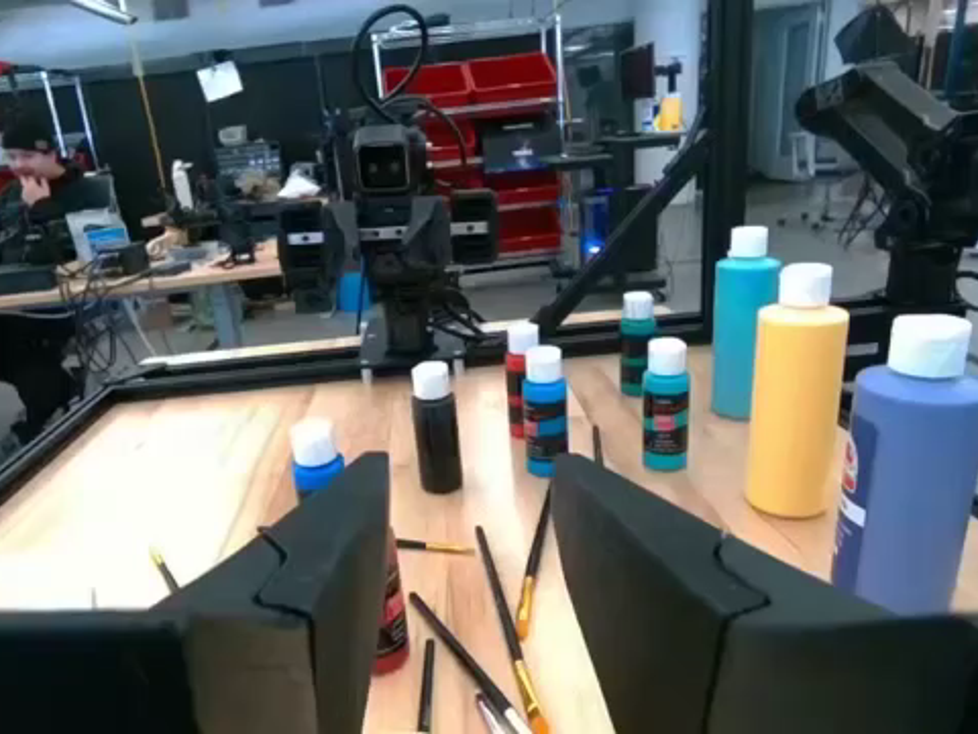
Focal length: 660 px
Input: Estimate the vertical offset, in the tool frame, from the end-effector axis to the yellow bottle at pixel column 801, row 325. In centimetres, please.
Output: down 5.1 centimetres
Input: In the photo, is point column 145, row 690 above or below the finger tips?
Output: below
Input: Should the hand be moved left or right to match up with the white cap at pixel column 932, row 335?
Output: right
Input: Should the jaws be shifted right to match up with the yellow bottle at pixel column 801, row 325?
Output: yes
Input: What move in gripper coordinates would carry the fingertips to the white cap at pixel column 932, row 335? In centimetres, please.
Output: right 21.1 centimetres, then down 2.5 centimetres, then forward 17.3 centimetres
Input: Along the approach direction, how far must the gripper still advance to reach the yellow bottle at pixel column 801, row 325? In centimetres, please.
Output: 28.0 centimetres
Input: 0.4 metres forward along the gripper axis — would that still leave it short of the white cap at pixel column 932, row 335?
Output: no
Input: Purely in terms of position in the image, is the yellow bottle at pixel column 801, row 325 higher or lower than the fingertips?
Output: higher
